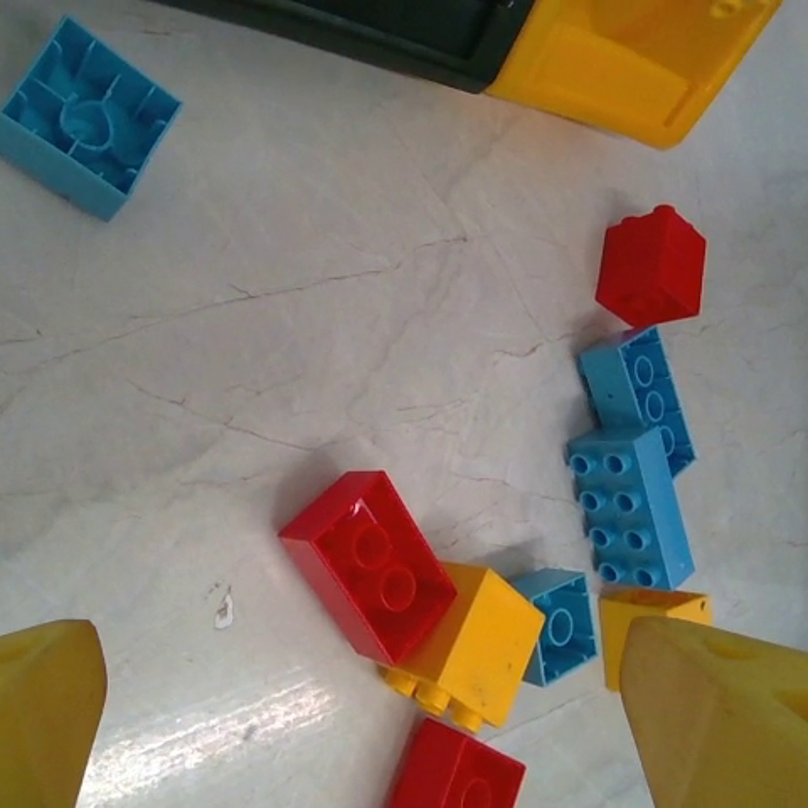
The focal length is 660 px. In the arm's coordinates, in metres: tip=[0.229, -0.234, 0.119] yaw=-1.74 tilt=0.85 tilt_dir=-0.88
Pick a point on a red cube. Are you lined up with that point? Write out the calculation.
Red cube: at (652, 268)
Where the gripper would land if lowered vertically: (130, 591)
Error right in the picture: about 0.204 m
Error up in the picture: about 0.120 m
Picture right, in the arm's axes = (cos(yaw), sin(yaw)) = (cos(-1.74), sin(-1.74)) = (-0.168, -0.986)
Picture up, in the arm's axes = (-sin(yaw), cos(yaw)) = (0.986, -0.168)
Move = error right * picture right + error up * picture up = 0.204 * (-0.168, -0.986) + 0.120 * (0.986, -0.168) = (0.084, -0.221) m
Target = tip + move = (0.229, -0.234) + (0.084, -0.221) = (0.313, -0.455) m
Distance to move = sqrt(0.084^2 + (-0.221)^2) = 0.236 m
Lined up (within 0.02 m)? 0.236 >= 0.02, so no
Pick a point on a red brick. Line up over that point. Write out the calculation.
Red brick: at (369, 566)
Where the gripper would land if lowered vertically: (130, 591)
Error right in the picture: about 0.061 m
Error up in the picture: about 0.004 m
Picture right, in the arm's axes = (cos(yaw), sin(yaw)) = (cos(-1.74), sin(-1.74)) = (-0.168, -0.986)
Picture up, in the arm's axes = (-sin(yaw), cos(yaw)) = (0.986, -0.168)
Move = error right * picture right + error up * picture up = 0.061 * (-0.168, -0.986) + 0.004 * (0.986, -0.168) = (-0.006, -0.061) m
Target = tip + move = (0.229, -0.234) + (-0.006, -0.061) = (0.223, -0.295) m
Distance to move = sqrt((-0.006)^2 + (-0.061)^2) = 0.061 m
Already lined up (within 0.02 m)? 0.061 >= 0.02, so no
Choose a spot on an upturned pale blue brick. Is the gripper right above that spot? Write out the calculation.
Upturned pale blue brick: at (88, 118)
Where the gripper would land if lowered vertically: (130, 591)
Error right in the picture: about -0.021 m
Error up in the picture: about 0.117 m
Picture right, in the arm's axes = (cos(yaw), sin(yaw)) = (cos(-1.74), sin(-1.74)) = (-0.168, -0.986)
Picture up, in the arm's axes = (-sin(yaw), cos(yaw)) = (0.986, -0.168)
Move = error right * picture right + error up * picture up = -0.021 * (-0.168, -0.986) + 0.117 * (0.986, -0.168) = (0.119, 0.001) m
Target = tip + move = (0.229, -0.234) + (0.119, 0.001) = (0.348, -0.233) m
Distance to move = sqrt(0.119^2 + 0.001^2) = 0.119 m
Lined up (within 0.02 m)? 0.119 >= 0.02, so no
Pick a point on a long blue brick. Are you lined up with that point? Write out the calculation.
Long blue brick: at (633, 504)
Where the gripper would land if lowered vertically: (130, 591)
Error right in the picture: about 0.182 m
Error up in the picture: about 0.021 m
Picture right, in the arm's axes = (cos(yaw), sin(yaw)) = (cos(-1.74), sin(-1.74)) = (-0.168, -0.986)
Picture up, in the arm's axes = (-sin(yaw), cos(yaw)) = (0.986, -0.168)
Move = error right * picture right + error up * picture up = 0.182 * (-0.168, -0.986) + 0.021 * (0.986, -0.168) = (-0.010, -0.183) m
Target = tip + move = (0.229, -0.234) + (-0.010, -0.183) = (0.219, -0.417) m
Distance to move = sqrt((-0.010)^2 + (-0.183)^2) = 0.183 m
Lined up (within 0.02 m)? 0.183 >= 0.02, so no
